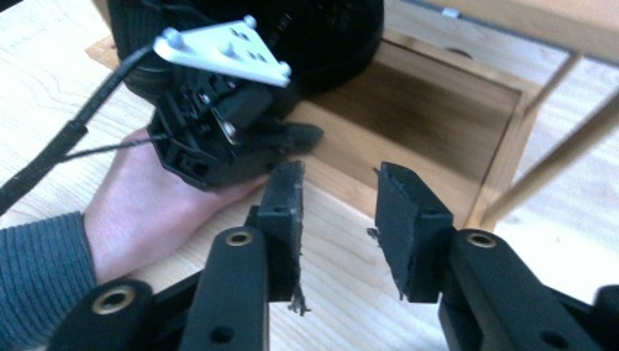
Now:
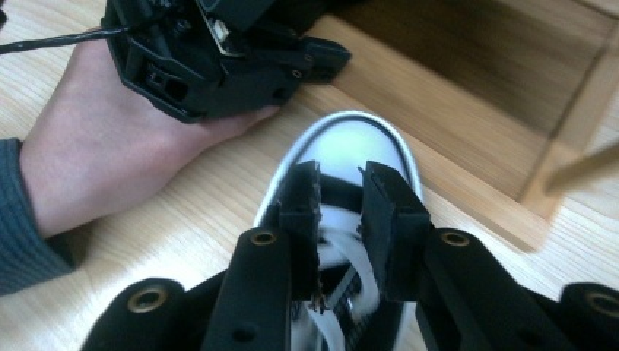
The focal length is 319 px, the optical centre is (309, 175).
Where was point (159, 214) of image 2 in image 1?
[179, 266]
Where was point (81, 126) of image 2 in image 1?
[129, 199]
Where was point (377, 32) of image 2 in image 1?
[343, 112]
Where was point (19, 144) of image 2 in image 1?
[82, 215]
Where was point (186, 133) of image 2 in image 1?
[204, 199]
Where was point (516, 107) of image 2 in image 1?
[453, 162]
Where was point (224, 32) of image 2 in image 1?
[231, 129]
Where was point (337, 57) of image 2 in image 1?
[313, 135]
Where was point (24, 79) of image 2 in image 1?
[67, 165]
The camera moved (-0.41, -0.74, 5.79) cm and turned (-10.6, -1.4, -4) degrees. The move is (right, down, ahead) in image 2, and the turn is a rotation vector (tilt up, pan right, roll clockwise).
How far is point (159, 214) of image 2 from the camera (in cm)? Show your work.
In image 1: (179, 266)
Lens distortion: small
Corrected for the turn = (179, 266) rotated by (10.6, 1.4, 4) degrees = (188, 196)
Shift in x = 188 - 159 = 29 px
Pixels from centre = 188 - 309 = -121 px
Depth = (focal length * move right - pixels from centre * move ahead) / shift = (319 * (-0.41) - (-121) * 5.79) / 29 = (-130.79 - (-700.59)) / 29 = 569.8 / 29 = 19.6 cm
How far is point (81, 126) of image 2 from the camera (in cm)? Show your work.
In image 1: (129, 199)
Lens distortion: small
Corrected for the turn = (129, 199) rotated by (10.6, 1.4, 4) degrees = (139, 128)
Shift in x = 139 - 81 = 58 px
Pixels from centre = 139 - 309 = -170 px
Depth = (focal length * move right - pixels from centre * move ahead) / shift = (319 * (-0.41) - (-170) * 5.79) / 58 = (-130.79 - (-984.3)) / 58 = 853.51 / 58 = 14.7 cm
